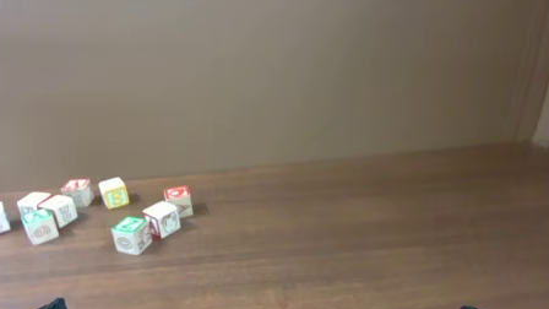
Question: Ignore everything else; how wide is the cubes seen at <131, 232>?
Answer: ~3.9 centimeters

